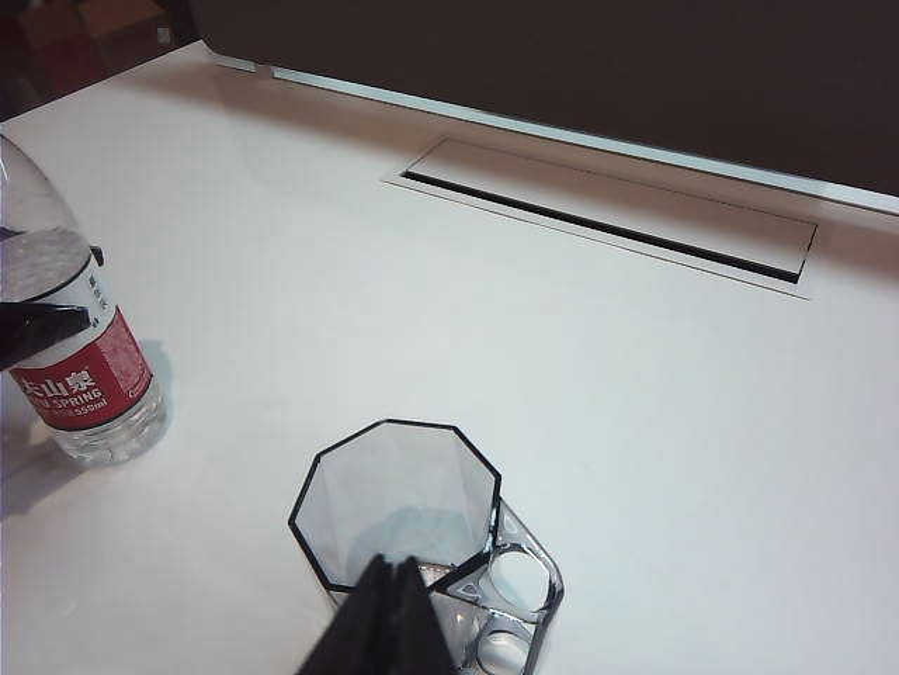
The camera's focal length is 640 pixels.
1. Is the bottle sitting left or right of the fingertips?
left
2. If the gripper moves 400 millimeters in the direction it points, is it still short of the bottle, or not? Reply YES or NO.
NO
